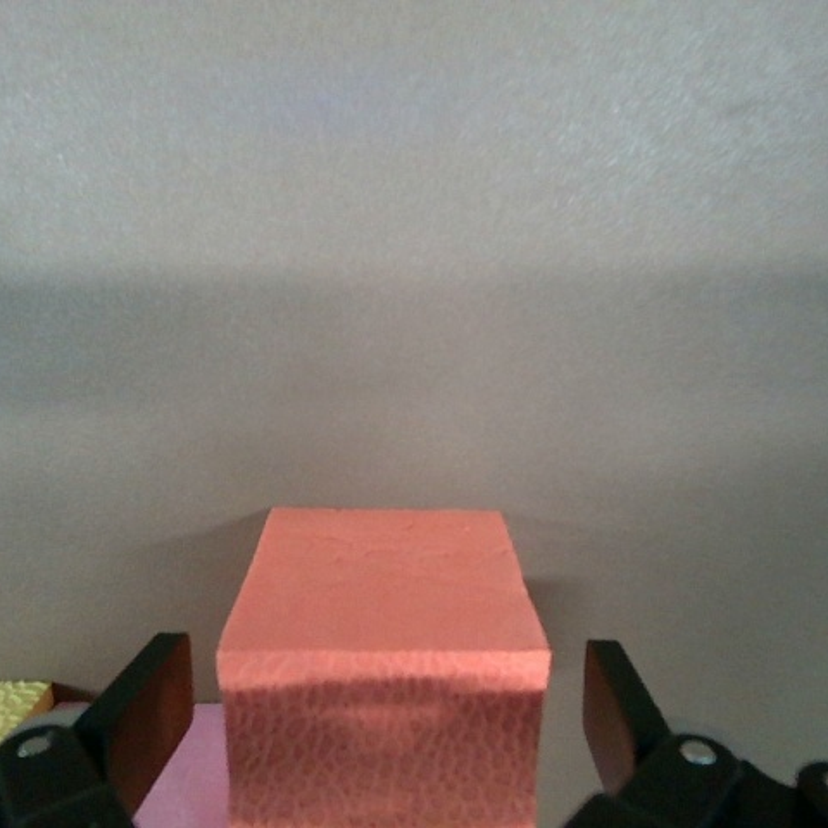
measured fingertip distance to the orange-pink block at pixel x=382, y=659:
5.6 centimetres
